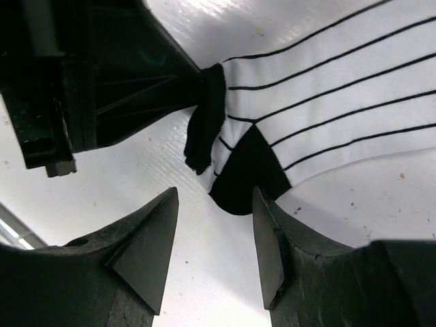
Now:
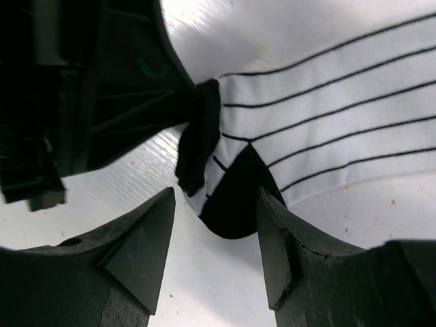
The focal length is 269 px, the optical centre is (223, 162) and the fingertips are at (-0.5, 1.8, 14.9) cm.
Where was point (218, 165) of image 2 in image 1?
[224, 145]
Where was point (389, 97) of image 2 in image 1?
[394, 71]
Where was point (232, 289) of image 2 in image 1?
[242, 259]
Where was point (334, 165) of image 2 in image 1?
[338, 143]
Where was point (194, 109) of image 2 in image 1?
[200, 93]
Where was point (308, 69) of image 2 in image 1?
[308, 47]
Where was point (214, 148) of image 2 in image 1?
[219, 130]
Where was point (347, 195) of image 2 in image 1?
[352, 170]
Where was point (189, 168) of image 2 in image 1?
[194, 149]
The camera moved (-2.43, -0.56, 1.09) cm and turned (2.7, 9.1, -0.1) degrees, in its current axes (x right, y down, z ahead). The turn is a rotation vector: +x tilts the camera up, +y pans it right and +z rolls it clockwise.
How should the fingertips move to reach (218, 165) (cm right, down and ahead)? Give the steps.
In image 1: (224, 145)
Lens distortion: small
With the camera's turn undone = (224, 145) rotated by (-2.7, -9.1, 0.1) degrees = (181, 158)
Shift in x = 181 - 218 = -37 px
Pixels from centre = 181 - 223 = -42 px
Depth = (focal length * move right - pixels from centre * move ahead) / shift = (269 * (-2.43) - (-42) * 1.09) / (-37) = (-653.67 - (-45.78)) / (-37) = -607.89 / (-37) = 16.4 cm
Right of the camera = (x - centre x) * depth / focal length = (218 - 223) * 16.4 / 269 = -0.3 cm
Down from the camera = (y - centre y) * depth / focal length = (165 - 162) * 16.4 / 269 = 0.2 cm
From the fingertips = (right, down, depth) - fingertips = (-0.3, 0.2, 16.4) - (-0.5, 1.8, 14.9) = (0.2, -1.6, 1.5) cm
Between the fingers? no
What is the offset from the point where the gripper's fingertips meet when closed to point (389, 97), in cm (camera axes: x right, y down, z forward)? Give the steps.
In image 1: (394, 71)
Lens distortion: small
With the camera's turn undone = (394, 71) rotated by (-2.7, -9.1, 0.1) degrees = (337, 92)
Shift in x = 337 - 389 = -52 px
Pixels from centre = 337 - 223 = 114 px
Depth = (focal length * move right - pixels from centre * move ahead) / shift = (269 * (-2.43) - 114 * 1.09) / (-52) = (-653.67 - 124.26) / (-52) = -777.93 / (-52) = 15.0 cm
Right of the camera ~ 9.4 cm
Down from the camera ~ -3.7 cm
From the fingertips = (right, down, depth) - fingertips = (9.4, -3.7, 15.0) - (-0.5, 1.8, 14.9) = (9.9, -5.5, 0.1) cm
Between the fingers? no
